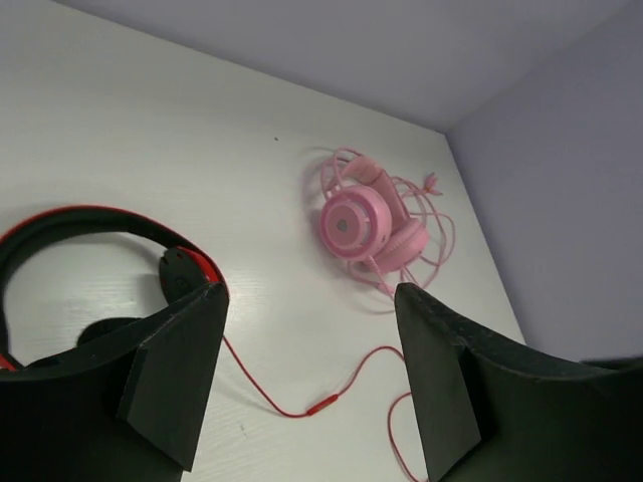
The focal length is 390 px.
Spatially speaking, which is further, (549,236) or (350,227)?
(549,236)

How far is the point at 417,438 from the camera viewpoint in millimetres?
538

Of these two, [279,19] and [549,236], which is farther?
[549,236]

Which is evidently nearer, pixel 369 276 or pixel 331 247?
pixel 331 247

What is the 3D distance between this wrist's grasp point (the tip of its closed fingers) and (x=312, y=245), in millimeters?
407

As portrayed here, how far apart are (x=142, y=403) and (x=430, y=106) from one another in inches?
35.40

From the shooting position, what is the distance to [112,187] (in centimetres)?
40.8

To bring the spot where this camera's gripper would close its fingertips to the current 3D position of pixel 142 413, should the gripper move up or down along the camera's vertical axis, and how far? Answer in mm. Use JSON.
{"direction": "down", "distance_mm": 19}

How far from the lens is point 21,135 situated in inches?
14.66

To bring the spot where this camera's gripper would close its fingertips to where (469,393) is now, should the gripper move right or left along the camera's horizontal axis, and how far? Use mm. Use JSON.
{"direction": "right", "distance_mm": 33}

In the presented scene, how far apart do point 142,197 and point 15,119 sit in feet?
0.429

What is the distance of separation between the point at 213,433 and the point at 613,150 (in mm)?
823

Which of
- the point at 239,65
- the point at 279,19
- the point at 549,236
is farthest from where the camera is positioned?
the point at 549,236

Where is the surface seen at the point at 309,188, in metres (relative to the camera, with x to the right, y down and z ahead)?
(-0.022, -0.089, 0.598)

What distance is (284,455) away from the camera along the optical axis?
0.412 m

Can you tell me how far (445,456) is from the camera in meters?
0.090

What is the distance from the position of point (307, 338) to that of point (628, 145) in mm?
689

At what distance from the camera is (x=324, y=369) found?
1.594 ft

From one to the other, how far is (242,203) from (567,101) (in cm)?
70.0

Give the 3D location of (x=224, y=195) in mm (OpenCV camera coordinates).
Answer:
(-125, -64, 494)

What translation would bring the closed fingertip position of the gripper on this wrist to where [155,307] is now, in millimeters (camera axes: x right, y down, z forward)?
(-162, 44, 239)

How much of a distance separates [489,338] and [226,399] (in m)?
0.364

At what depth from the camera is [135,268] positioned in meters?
0.391

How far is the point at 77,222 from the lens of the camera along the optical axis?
0.354 meters

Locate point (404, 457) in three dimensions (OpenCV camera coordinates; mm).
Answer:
(104, 275, 509)

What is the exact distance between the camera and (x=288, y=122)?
628 mm

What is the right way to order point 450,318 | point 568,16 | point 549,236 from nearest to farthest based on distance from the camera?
point 450,318
point 568,16
point 549,236
